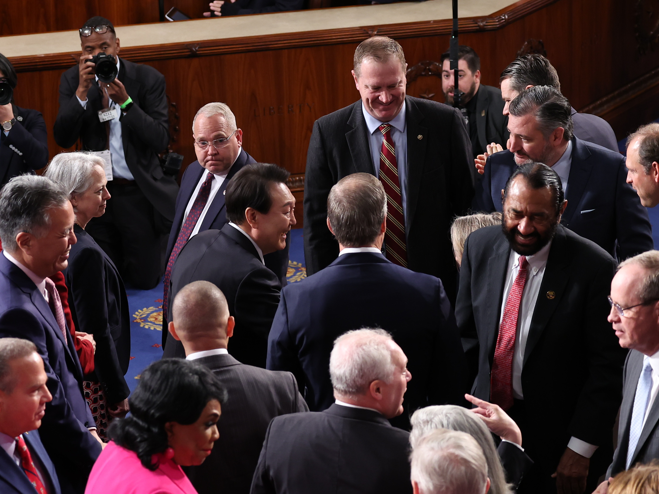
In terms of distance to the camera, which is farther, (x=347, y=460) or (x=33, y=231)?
(x=33, y=231)

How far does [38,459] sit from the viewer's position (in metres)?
4.83

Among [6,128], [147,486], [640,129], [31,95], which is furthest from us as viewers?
[31,95]

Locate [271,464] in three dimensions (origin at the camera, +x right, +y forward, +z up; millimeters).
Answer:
(-150, 4208, -558)

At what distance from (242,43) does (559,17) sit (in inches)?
111

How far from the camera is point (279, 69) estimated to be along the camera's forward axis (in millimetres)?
11807

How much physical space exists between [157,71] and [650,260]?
21.8ft

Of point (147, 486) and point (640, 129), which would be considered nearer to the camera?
point (147, 486)

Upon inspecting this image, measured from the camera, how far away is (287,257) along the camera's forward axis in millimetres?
7235

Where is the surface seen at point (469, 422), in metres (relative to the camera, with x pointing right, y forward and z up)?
(0.35, 4.04, -0.43)

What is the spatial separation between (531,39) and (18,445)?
8.48 meters

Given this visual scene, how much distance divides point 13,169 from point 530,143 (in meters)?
3.98

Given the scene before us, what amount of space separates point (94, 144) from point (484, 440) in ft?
22.8

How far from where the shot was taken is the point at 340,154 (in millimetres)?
7090

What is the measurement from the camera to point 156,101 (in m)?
10.7

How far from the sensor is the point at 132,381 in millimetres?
8919

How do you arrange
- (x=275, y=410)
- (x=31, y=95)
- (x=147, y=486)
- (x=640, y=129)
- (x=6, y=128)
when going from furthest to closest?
1. (x=31, y=95)
2. (x=6, y=128)
3. (x=640, y=129)
4. (x=275, y=410)
5. (x=147, y=486)

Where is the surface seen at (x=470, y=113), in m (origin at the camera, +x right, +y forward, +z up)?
(0.89, 10.37, 0.84)

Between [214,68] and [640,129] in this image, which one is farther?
[214,68]

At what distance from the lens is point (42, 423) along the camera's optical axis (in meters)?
5.11

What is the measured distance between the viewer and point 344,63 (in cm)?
1187

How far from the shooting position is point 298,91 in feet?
39.1

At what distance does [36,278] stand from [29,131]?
4541mm
